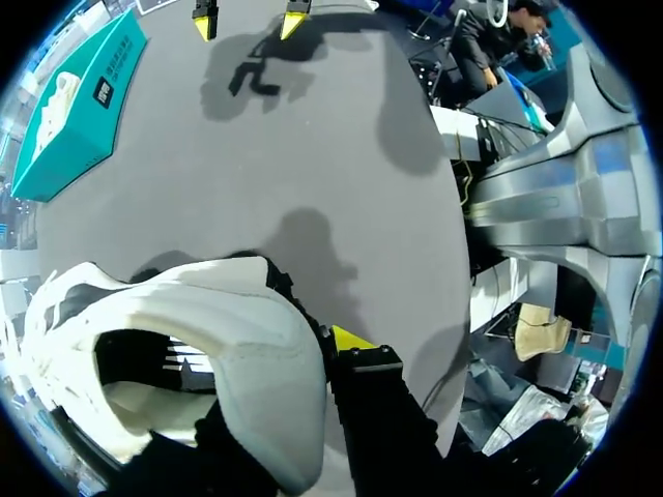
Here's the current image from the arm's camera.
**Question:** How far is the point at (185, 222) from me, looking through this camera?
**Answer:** 25.8 cm

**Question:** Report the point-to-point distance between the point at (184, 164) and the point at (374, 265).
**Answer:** 31.7 cm

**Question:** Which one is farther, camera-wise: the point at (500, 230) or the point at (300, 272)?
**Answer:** the point at (500, 230)

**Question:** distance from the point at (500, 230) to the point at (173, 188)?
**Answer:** 80.0 cm

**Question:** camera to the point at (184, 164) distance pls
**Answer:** 25.5 cm

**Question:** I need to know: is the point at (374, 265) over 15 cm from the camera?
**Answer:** yes

